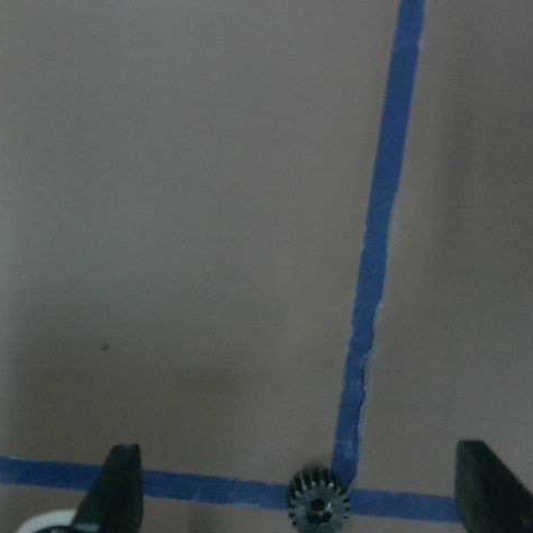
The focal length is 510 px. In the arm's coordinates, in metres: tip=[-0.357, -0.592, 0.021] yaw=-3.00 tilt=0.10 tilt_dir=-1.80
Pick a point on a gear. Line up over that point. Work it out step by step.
Gear: pixel (317, 499)
Spot straight below the gripper: (286, 423)
Error right in the picture ≈ 0.010 m
Error up in the picture ≈ -0.027 m
Picture right, in the arm's axes = (cos(yaw), sin(yaw)) = (cos(-3.00), sin(-3.00)) = (-0.990, -0.141)
Picture up, in the arm's axes = (-sin(yaw), cos(yaw)) = (0.141, -0.990)
Move = error right * picture right + error up * picture up = 0.010 * (-0.990, -0.141) + (-0.027) * (0.141, -0.990) = (-0.014, 0.025) m
Target = tip + move = (-0.357, -0.592) + (-0.014, 0.025) = (-0.371, -0.567) m
Length of the move = sqrt((-0.014)^2 + 0.025^2) = 0.029 m
Lined up already (within 0.02 m)? 0.029 >= 0.02, so no
